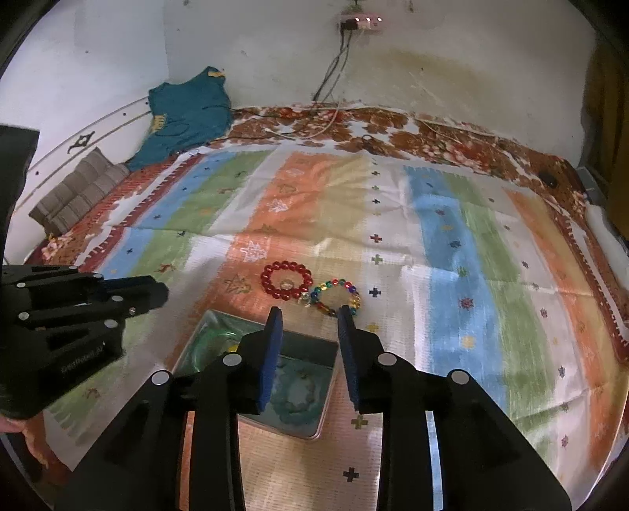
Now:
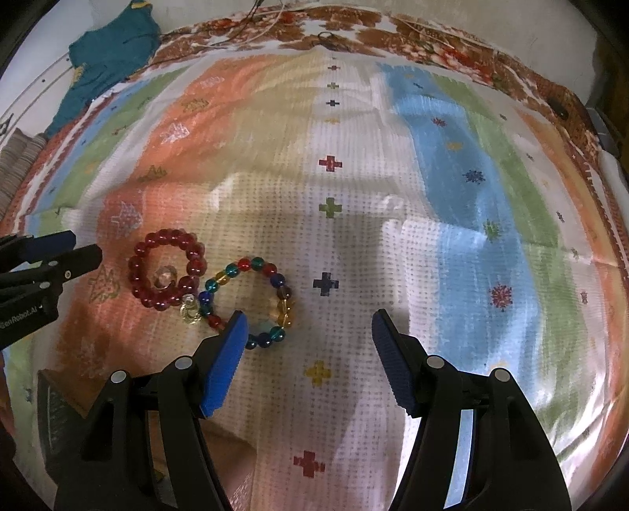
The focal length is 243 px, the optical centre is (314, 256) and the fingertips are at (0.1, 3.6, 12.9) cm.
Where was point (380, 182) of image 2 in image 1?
[401, 248]
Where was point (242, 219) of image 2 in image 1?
[332, 261]
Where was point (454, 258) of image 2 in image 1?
[439, 284]
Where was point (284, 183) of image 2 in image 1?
[355, 246]
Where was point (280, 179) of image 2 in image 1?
[352, 244]
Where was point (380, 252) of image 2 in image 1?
[400, 279]
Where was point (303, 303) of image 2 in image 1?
[364, 300]
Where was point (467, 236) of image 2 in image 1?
[446, 274]
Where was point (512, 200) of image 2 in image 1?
[482, 256]
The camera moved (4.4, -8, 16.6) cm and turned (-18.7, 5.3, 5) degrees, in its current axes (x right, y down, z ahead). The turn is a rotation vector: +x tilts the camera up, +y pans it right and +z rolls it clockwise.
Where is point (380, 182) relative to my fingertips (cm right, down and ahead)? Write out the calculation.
In image 1: (401, 248)
Lens distortion: too large to triangulate
Estimated depth ≈ 18.8 cm
Right of the camera ≈ 5.5 cm
Down from the camera ≈ -6.2 cm
Offset = (right, down, depth) - fingertips = (5.5, -6.2, 18.8) - (0.1, 3.6, 12.9) = (5.4, -9.8, 5.9) cm
Would the fingertips close on that exact spot? no
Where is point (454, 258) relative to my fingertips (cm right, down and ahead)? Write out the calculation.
In image 1: (439, 284)
Lens distortion: too large to triangulate
Estimated depth ≈ 15.9 cm
Right of the camera ≈ 10.5 cm
Down from the camera ≈ 0.1 cm
Offset = (right, down, depth) - fingertips = (10.5, 0.1, 15.9) - (0.1, 3.6, 12.9) = (10.4, -3.5, 3.0) cm
Would the fingertips close on that exact spot? no
